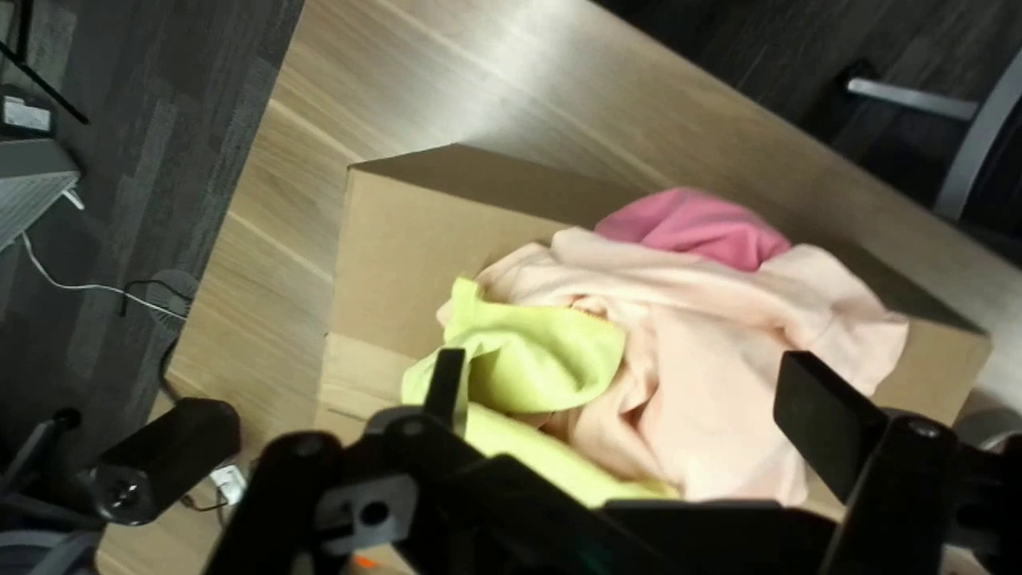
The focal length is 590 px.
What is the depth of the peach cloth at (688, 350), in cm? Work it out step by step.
Physical size ≈ 14.7 cm
Endpoints: (678, 489), (695, 255)
Size in pixels = sqrt((695 - 678)^2 + (489 - 255)^2) = 235 px
Distance from the camera = focal length * physical size / size in pixels = 590 * 14.7 / 235 = 36.9 cm
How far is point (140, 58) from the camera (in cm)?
153.3
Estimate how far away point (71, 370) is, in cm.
192.0
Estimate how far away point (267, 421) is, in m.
0.870
